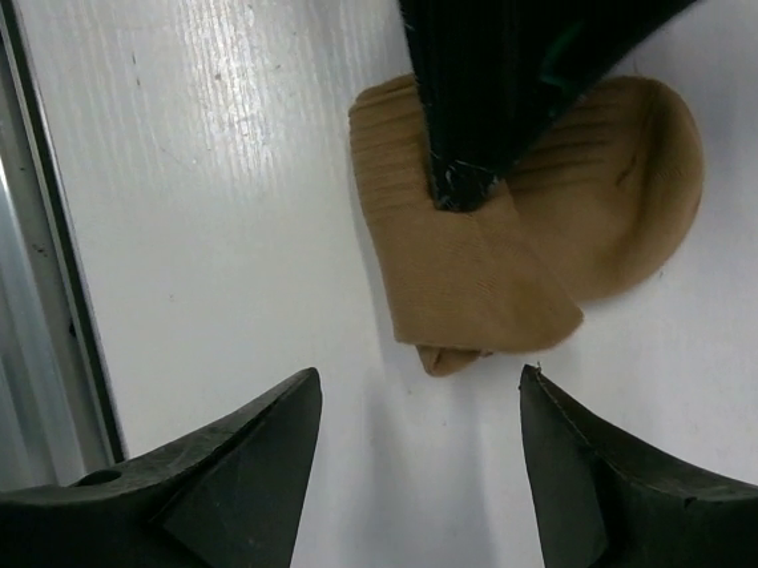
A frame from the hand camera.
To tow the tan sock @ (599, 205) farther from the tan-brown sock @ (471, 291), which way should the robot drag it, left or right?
Right.
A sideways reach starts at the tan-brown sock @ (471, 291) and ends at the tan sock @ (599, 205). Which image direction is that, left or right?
Right.
